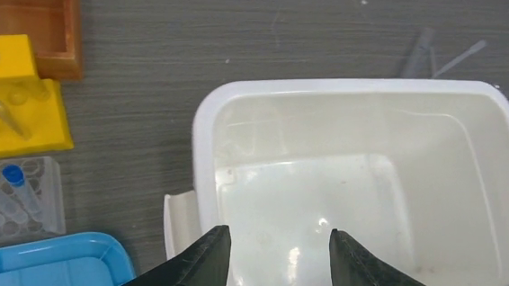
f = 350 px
**Question:** To move the yellow holed tube rack located at (30, 111) to the centre of the picture, should it be slid right or left?
A: right
B: left
**Answer:** A

**Question:** Measured horizontally, which side edge of the photo is a shorter distance from the yellow holed tube rack located at (30, 111): left or right?
A: left
B: right
**Answer:** A

